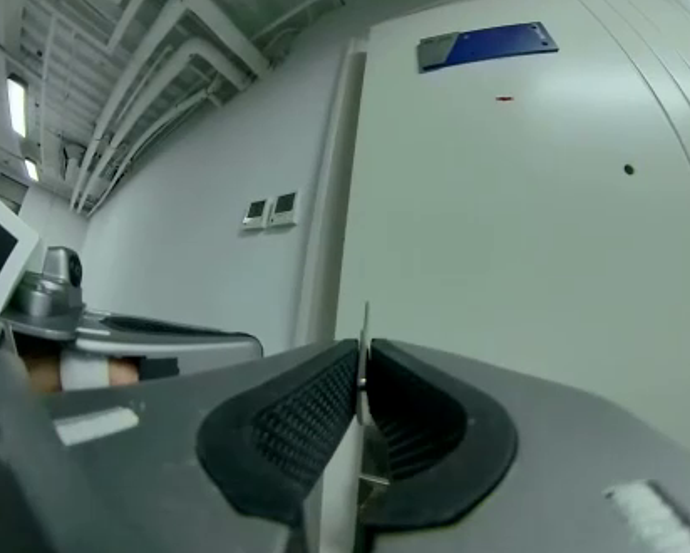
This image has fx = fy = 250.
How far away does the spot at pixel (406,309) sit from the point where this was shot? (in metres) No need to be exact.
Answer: About 0.33 m.
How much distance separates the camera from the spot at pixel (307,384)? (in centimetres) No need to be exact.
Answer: About 8 cm.
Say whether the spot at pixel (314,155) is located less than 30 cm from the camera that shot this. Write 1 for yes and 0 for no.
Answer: 0
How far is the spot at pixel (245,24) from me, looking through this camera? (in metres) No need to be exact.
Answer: About 0.83 m.
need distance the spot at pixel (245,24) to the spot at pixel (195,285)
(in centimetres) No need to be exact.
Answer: About 126 cm.
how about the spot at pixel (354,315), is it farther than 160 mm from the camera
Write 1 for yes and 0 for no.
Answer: 1
